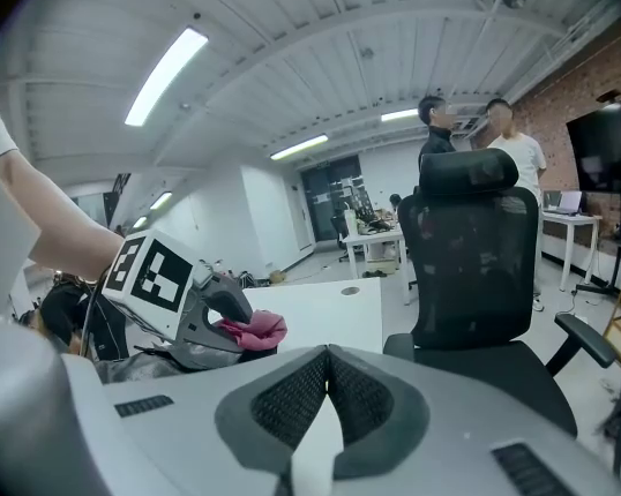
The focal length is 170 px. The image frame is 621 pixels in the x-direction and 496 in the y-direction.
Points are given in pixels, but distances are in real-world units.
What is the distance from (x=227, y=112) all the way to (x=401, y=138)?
3621 mm

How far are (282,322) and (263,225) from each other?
3.392 m

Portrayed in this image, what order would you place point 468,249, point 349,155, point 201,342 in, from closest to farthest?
point 201,342
point 468,249
point 349,155

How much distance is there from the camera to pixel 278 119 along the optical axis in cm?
265.4

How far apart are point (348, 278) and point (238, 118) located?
10.071 ft

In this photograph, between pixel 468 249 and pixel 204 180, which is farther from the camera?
pixel 204 180

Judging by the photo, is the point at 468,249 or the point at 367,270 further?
the point at 367,270

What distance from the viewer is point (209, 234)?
3732 mm

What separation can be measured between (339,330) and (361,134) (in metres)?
4.191

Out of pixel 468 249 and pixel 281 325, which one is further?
pixel 468 249

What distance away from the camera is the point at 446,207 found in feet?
1.512

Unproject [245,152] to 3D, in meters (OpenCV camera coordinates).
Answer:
(-1.310, -1.888, 3.197)

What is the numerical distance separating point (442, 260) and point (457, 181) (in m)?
0.262

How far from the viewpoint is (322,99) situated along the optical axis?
2302 millimetres

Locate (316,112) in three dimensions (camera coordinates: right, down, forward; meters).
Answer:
(0.062, -2.363, 2.646)

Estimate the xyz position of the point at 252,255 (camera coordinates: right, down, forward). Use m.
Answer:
(-1.145, 0.140, 3.369)

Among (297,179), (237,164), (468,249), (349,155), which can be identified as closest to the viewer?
(468,249)

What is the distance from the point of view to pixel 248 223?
3.240 m

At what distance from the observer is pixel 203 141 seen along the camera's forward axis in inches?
101.90

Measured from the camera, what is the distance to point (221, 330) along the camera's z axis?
20.7cm

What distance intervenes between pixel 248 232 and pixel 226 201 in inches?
32.06

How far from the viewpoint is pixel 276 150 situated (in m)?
3.468

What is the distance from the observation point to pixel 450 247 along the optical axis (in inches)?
17.93
